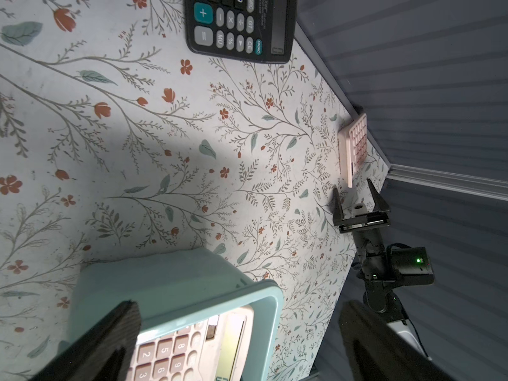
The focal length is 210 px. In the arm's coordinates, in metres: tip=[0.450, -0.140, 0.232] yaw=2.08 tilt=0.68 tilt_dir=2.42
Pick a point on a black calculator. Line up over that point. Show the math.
Black calculator: pixel (239, 29)
Where the gripper would land: (129, 195)
Gap right in the picture ≈ 0.143 m
Gap up in the picture ≈ 0.188 m
Picture right, in the arm's axes = (cos(yaw), sin(yaw)) = (cos(2.08), sin(2.08)) = (-0.487, 0.873)
Picture up, in the arm's axes = (-sin(yaw), cos(yaw)) = (-0.873, -0.487)
Move = gap right × picture right + gap up × picture up = 0.143 × (-0.487, 0.873) + 0.188 × (-0.873, -0.487) = (-0.234, 0.033) m
Target = tip + move = (0.450, -0.140) + (-0.234, 0.033) = (0.216, -0.107) m
Length of the move = √((-0.234)² + 0.033²) = 0.236 m
Lined up before moving (within 0.02 m)? 0.236 ≥ 0.02, so no
